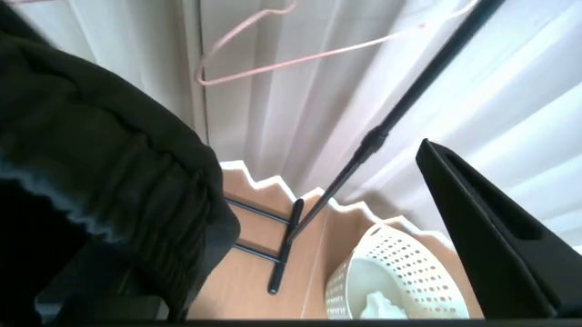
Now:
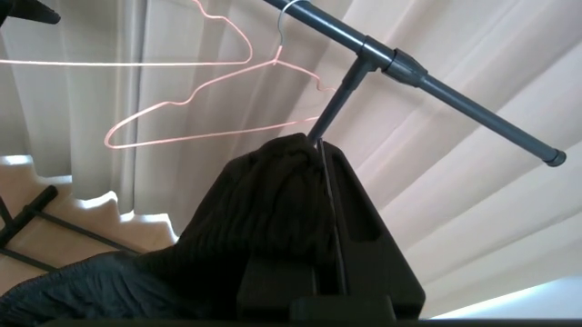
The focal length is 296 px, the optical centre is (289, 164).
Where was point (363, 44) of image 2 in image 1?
out of view
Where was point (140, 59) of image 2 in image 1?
out of view
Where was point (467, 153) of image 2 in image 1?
out of view
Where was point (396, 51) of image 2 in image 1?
out of view
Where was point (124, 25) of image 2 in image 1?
out of view
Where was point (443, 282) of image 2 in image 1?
[567, 216]
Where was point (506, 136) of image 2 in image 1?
out of view
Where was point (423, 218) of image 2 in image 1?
[557, 143]
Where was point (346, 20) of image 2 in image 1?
out of view
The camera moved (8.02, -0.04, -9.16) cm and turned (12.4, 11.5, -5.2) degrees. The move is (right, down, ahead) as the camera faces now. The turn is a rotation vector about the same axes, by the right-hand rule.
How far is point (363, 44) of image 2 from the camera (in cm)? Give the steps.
Same point in image 1: out of view, so can't triangulate
Estimated depth: about 35.9 cm
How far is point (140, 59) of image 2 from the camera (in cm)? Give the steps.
Same point in image 1: out of view, so can't triangulate
Estimated depth: about 72.0 cm
